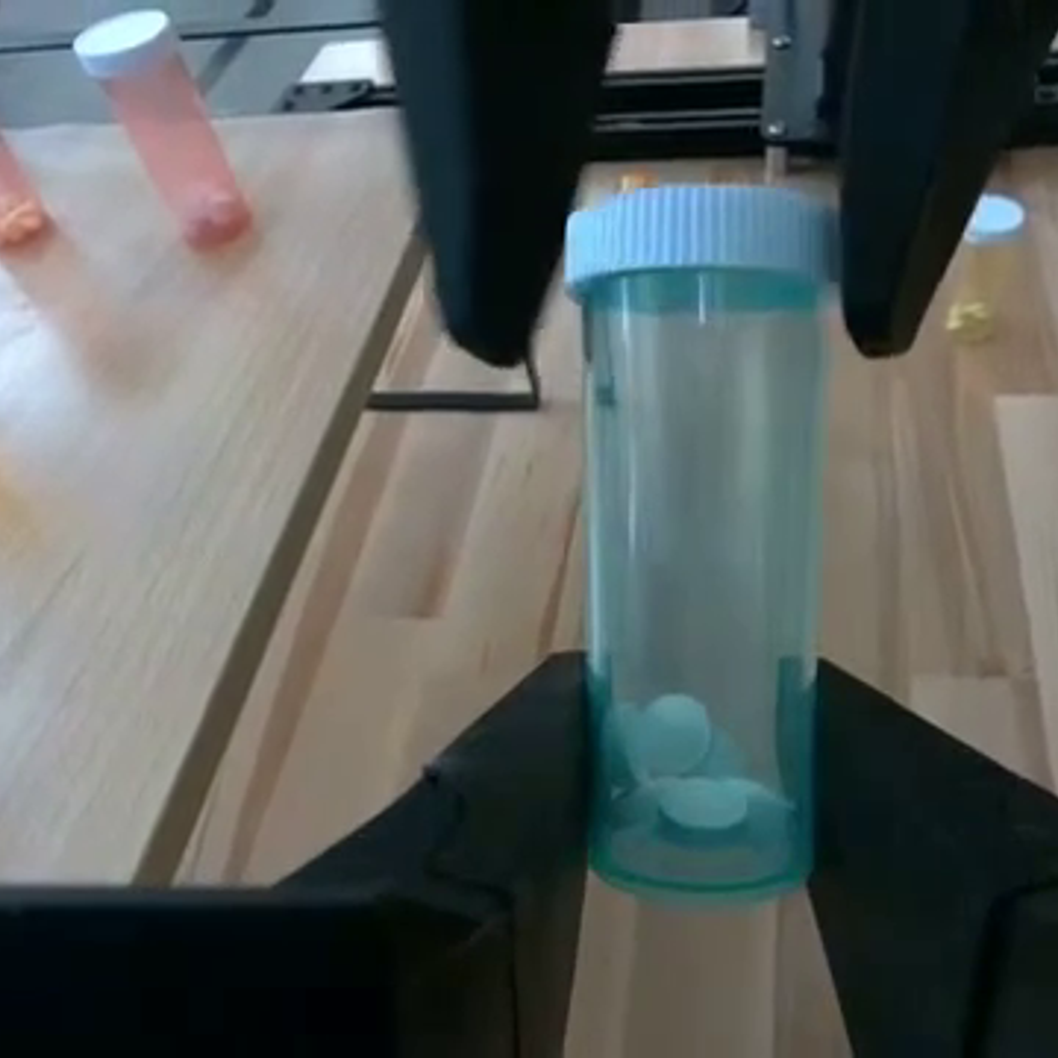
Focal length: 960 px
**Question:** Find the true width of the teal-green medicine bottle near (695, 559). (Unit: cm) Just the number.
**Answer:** 2.2

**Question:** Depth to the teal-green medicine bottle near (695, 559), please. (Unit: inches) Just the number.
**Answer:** 3.5

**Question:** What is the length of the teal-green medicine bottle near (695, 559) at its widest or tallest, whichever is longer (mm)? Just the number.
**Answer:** 65

